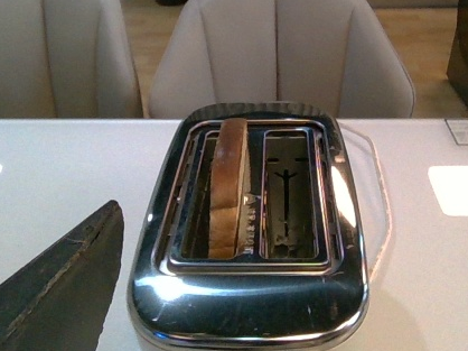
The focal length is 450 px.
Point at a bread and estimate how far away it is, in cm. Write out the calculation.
Pixel: (231, 181)
Endpoints: (211, 187), (243, 189)
Apparent size = √((243 − 211)² + (189 − 187)²) = 32 px
Physical size ≈ 2.2 cm
Distance from the camera = focal length × physical size / apparent size = 450 × 2.2 / 32 = 30.9 cm
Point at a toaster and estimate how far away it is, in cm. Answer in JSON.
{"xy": [246, 294], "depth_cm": 26.5}
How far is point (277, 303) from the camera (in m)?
0.26
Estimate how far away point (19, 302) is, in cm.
6.8
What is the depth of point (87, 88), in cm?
94.8
